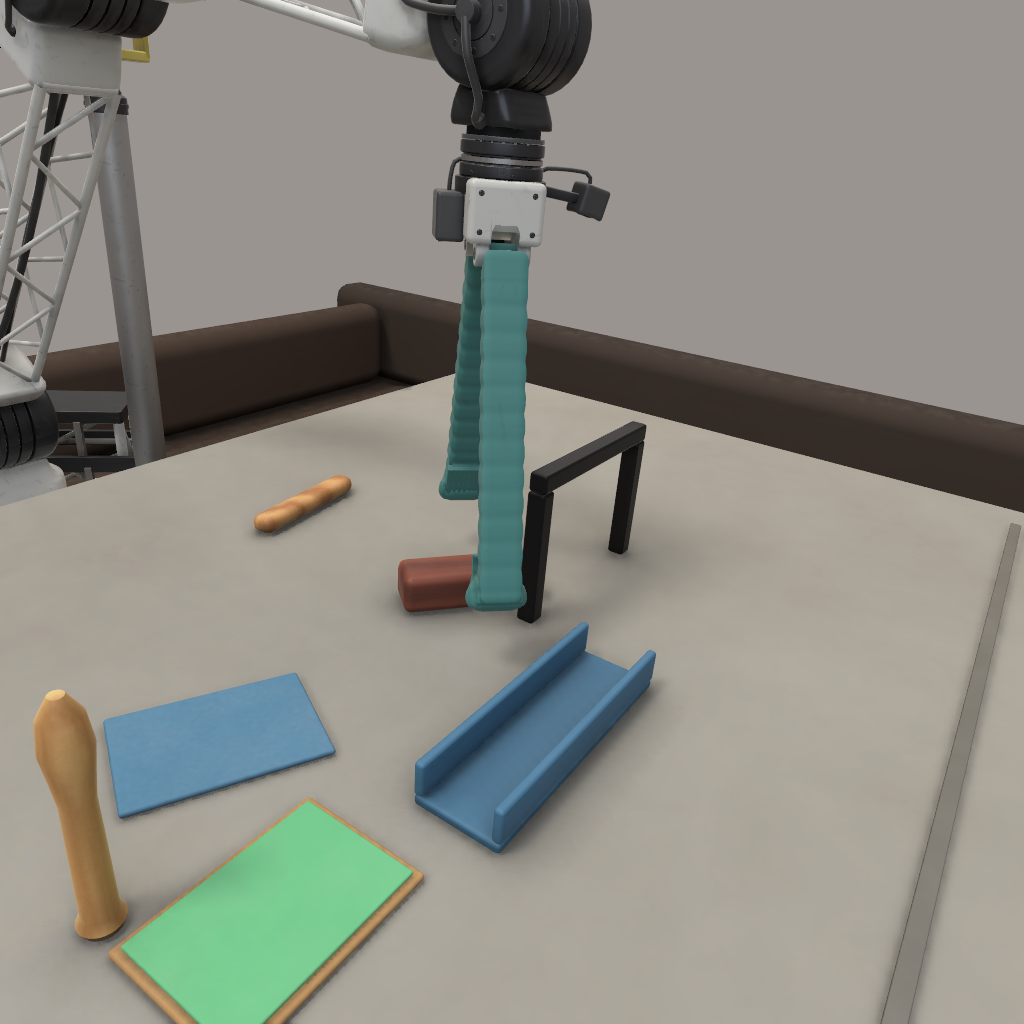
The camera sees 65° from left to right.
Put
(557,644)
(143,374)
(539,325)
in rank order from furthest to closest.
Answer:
1. (539,325)
2. (143,374)
3. (557,644)

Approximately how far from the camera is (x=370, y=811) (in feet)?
1.707

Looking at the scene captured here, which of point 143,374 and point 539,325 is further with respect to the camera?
point 539,325

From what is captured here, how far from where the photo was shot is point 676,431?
1.271 meters

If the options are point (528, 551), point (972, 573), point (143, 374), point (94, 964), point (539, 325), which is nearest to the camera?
point (94, 964)

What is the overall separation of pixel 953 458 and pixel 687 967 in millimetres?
2739

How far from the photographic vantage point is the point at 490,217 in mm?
585

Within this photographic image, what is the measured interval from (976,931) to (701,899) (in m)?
0.163

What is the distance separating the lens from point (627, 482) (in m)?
0.837

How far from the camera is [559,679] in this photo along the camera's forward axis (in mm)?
650

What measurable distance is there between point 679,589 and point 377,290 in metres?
3.564

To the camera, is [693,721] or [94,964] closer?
[94,964]

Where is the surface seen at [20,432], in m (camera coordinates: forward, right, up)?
(1.197, -0.738, 0.119)

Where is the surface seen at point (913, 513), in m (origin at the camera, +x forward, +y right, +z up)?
(1.041, 0.524, -0.002)

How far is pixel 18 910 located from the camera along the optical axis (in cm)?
43.8

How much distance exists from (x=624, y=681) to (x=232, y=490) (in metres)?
0.560

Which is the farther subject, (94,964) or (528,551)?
(528,551)

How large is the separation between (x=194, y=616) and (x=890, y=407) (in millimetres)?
2721

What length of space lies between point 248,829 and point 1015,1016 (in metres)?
0.447

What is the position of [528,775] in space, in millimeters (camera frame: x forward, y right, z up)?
(511, 11, -169)

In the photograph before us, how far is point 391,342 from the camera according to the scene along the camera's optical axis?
402.9 centimetres

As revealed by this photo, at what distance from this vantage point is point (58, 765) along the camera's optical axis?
371 millimetres

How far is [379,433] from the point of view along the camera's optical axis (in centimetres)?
116.0
